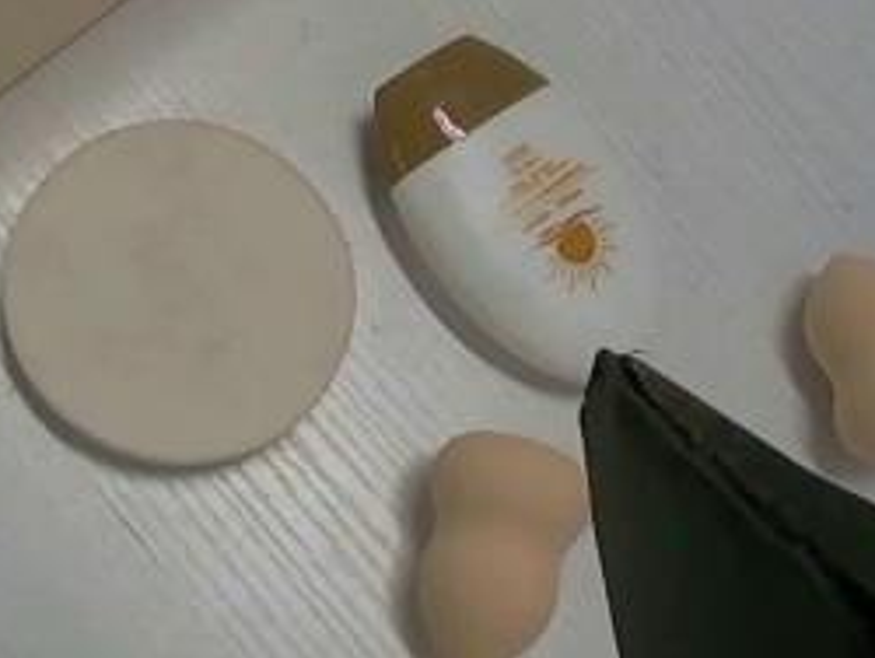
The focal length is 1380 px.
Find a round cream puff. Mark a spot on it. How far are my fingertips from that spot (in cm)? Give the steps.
Where the fingertips would meet: pixel (240, 387), depth ≈ 14.9 cm
Round cream puff: pixel (176, 292), depth ≈ 34.1 cm
Ahead = object depth − fingertip depth = 34.1 − 14.9 = 19.2 cm
Right of the fingertips ≈ -2.4 cm
Down from the fingertips ≈ -0.2 cm
Total distance = √(ahead² + right² + down²) = √(19.2² + (-2.4)² + (-0.2)²) = 19.4 cm
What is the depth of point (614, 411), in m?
0.137
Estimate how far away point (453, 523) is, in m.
0.321
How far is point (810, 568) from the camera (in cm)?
8.8
